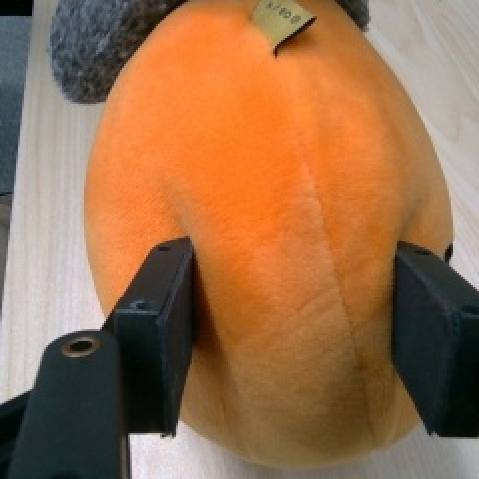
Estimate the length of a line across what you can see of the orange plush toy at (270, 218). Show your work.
Real span ≈ 9.7 cm
Opposite edges: (88, 252), (445, 187)
Apparent span = √((445 - 88)² + (252 - 187)²) = 363 px
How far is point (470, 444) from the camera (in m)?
0.158
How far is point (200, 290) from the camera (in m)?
0.091
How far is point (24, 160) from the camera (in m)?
0.239
